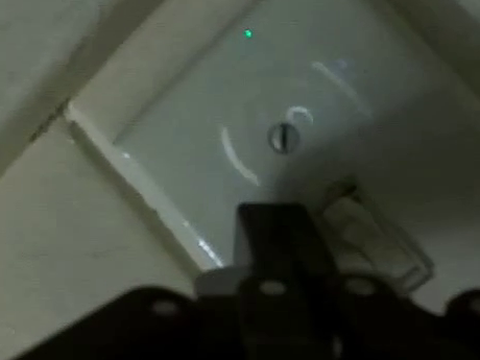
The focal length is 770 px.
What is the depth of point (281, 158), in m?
0.170
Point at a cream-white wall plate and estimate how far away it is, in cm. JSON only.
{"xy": [207, 97], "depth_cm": 17.6}
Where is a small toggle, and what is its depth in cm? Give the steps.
Pixel: (379, 243)
Edges: (325, 204), (413, 292)
Apparent size = √((413 - 325)² + (292 - 204)²) = 124 px
True size ≈ 2.5 cm
Distance = focal length × true size / apparent size = 770 × 2.5 / 124 = 15.5 cm
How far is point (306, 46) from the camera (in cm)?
16.6
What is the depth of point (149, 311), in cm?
11.7
